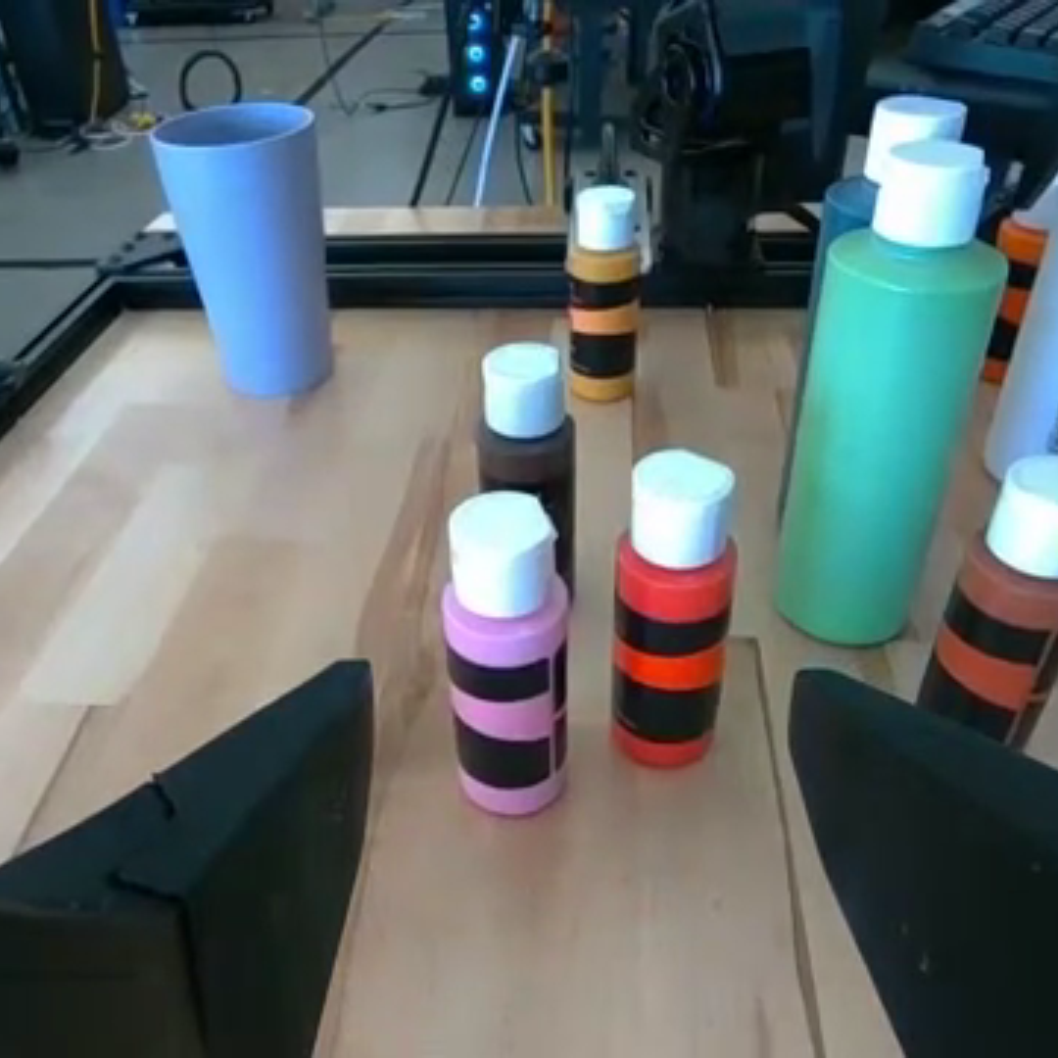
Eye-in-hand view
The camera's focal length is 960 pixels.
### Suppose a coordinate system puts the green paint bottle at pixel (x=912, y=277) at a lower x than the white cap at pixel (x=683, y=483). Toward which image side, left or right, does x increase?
Left.

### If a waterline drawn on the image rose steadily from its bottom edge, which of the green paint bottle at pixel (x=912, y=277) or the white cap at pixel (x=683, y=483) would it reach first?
The white cap.

